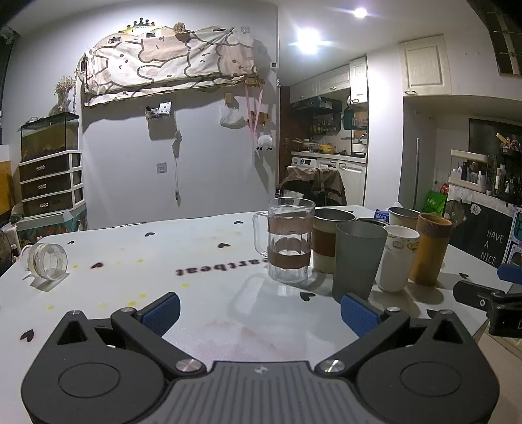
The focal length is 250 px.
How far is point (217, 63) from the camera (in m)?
1.050
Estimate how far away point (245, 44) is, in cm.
102.7
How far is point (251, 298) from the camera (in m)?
0.361
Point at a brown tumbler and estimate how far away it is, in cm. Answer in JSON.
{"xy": [434, 228], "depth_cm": 34.0}
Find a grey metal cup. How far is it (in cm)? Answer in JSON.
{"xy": [359, 240], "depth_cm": 30.0}
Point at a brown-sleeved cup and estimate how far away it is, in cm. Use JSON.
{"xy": [323, 255], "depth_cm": 42.2}
